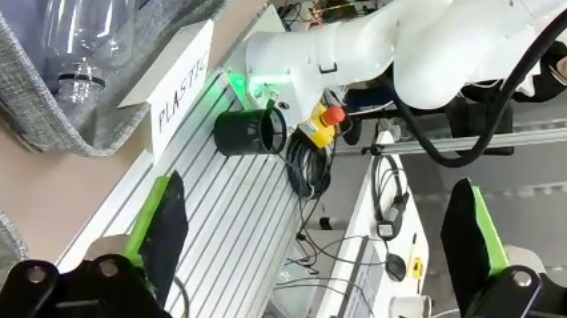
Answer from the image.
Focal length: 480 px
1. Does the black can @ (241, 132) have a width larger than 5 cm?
yes
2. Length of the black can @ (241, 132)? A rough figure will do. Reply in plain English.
That's around 13 cm.
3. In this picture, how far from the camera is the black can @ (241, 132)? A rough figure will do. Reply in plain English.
81 cm or so.
